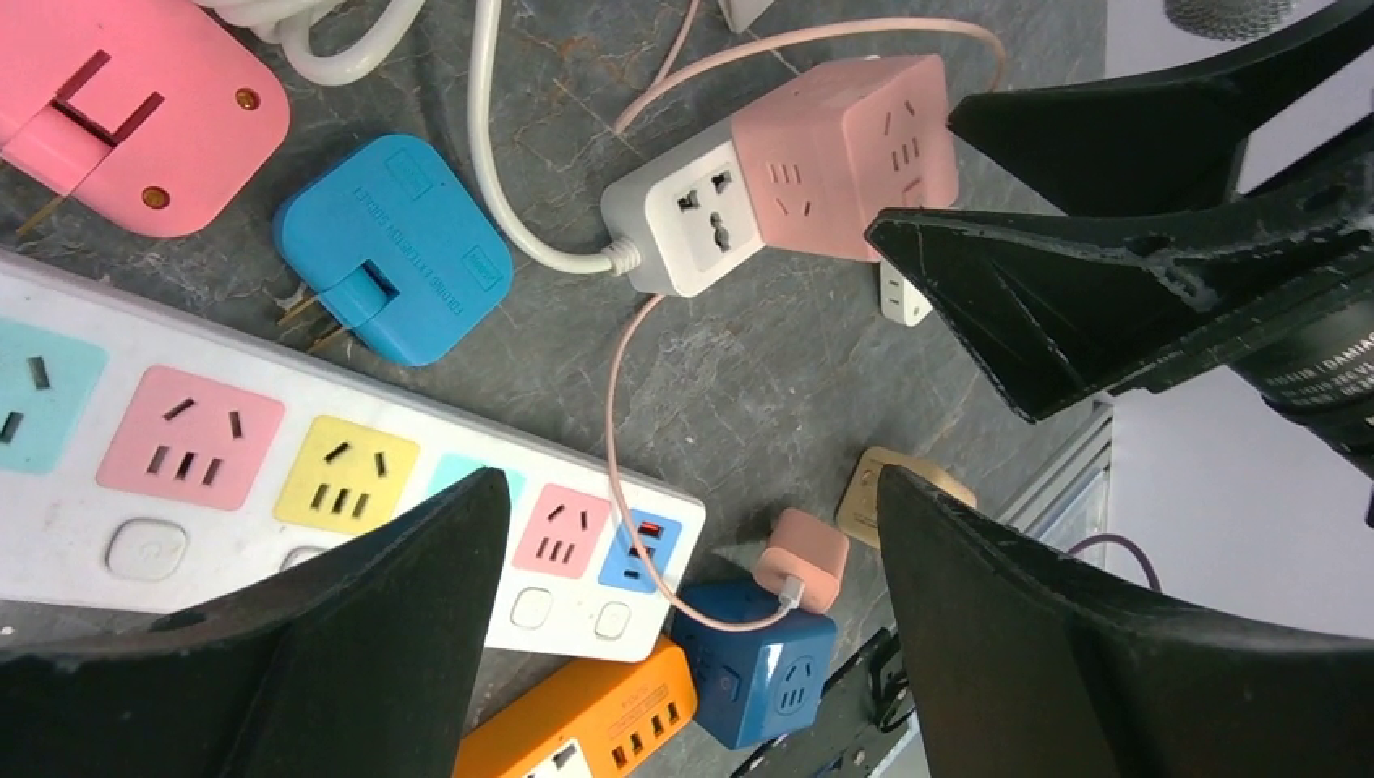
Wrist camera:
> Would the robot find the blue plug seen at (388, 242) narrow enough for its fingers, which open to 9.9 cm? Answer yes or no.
yes
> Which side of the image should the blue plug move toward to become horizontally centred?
right
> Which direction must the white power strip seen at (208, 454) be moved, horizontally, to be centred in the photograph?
right
